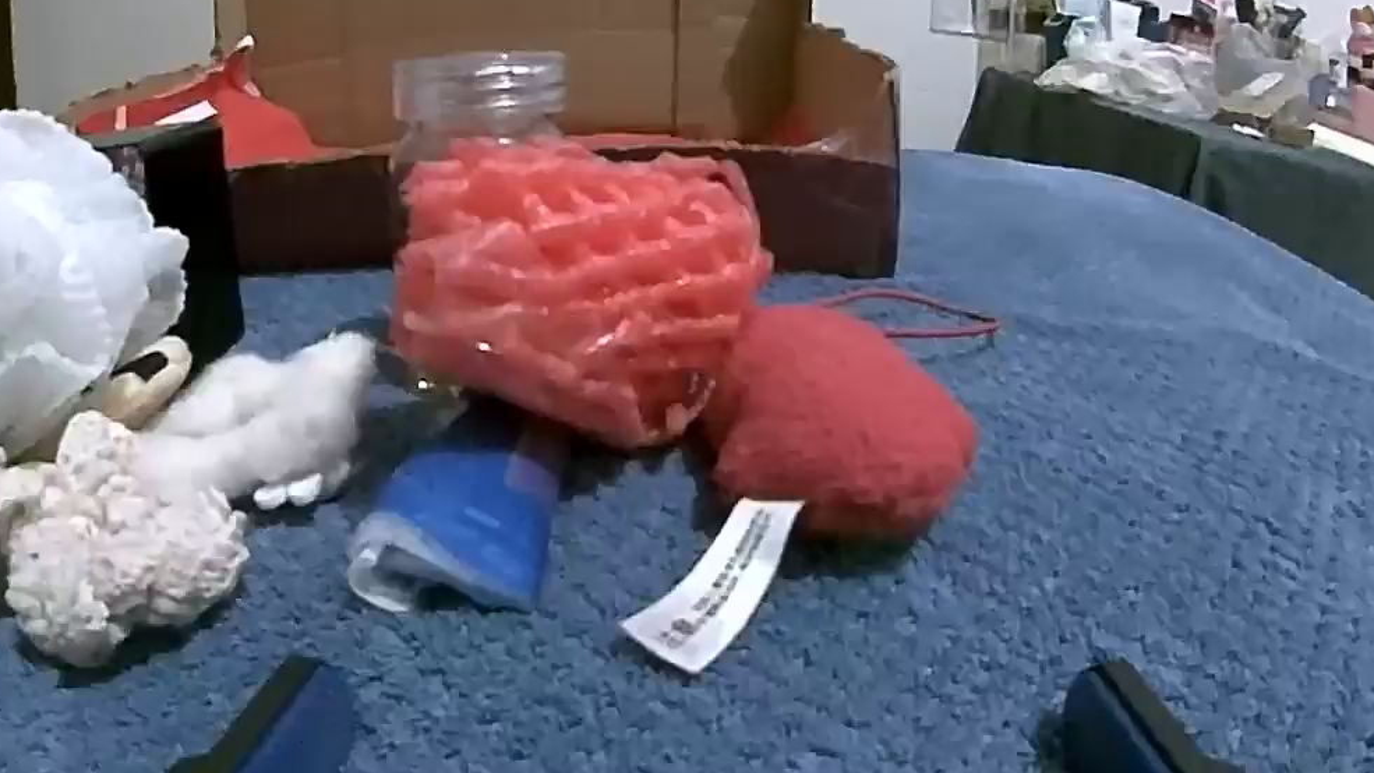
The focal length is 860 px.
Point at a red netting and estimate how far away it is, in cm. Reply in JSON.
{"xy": [580, 281], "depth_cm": 13.9}
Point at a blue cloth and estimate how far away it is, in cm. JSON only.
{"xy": [467, 533], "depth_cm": 12.5}
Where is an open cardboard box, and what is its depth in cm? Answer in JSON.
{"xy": [565, 17], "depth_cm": 46.5}
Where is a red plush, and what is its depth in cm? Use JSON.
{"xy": [843, 436], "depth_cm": 13.4}
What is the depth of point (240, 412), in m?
0.165
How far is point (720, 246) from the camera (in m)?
0.156
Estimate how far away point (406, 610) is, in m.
0.124
